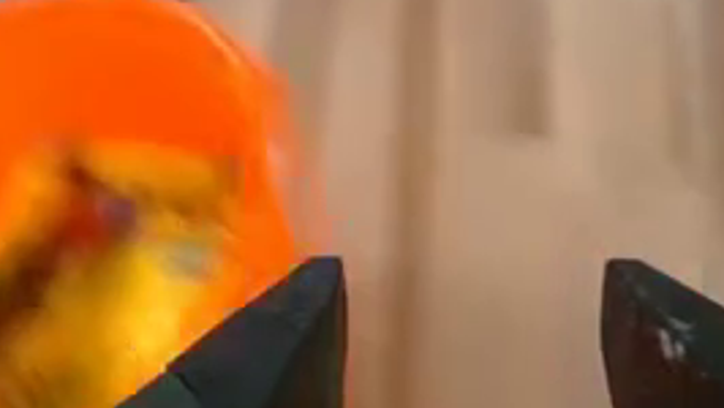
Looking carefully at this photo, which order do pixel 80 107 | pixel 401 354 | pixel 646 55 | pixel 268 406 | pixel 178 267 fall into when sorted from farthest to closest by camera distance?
pixel 646 55
pixel 401 354
pixel 80 107
pixel 178 267
pixel 268 406

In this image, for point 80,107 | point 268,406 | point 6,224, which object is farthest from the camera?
point 80,107

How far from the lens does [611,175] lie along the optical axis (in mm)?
298

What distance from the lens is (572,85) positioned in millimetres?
321

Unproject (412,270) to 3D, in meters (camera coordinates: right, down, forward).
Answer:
(0.017, 0.022, 0.299)

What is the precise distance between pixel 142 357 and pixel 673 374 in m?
0.145

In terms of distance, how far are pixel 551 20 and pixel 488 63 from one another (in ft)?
0.103

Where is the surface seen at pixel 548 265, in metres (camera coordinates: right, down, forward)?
(0.061, 0.020, 0.287)

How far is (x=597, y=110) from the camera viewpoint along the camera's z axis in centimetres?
31.3

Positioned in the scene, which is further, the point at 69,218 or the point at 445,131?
the point at 445,131

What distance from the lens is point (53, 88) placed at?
0.845ft

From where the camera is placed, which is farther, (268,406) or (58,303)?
(58,303)

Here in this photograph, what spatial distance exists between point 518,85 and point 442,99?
29 millimetres

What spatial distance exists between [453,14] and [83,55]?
0.162 metres

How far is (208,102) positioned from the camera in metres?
0.238

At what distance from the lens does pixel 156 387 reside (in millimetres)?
73

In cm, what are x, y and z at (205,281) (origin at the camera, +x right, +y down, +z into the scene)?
(-3.5, 1.7, 20.1)

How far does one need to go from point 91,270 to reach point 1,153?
6.7cm

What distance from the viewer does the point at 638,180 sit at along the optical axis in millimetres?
293

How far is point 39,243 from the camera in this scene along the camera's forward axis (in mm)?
233

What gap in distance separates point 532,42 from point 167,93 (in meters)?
0.153

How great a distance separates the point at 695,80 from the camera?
0.308 meters

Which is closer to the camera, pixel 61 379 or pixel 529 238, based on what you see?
pixel 61 379
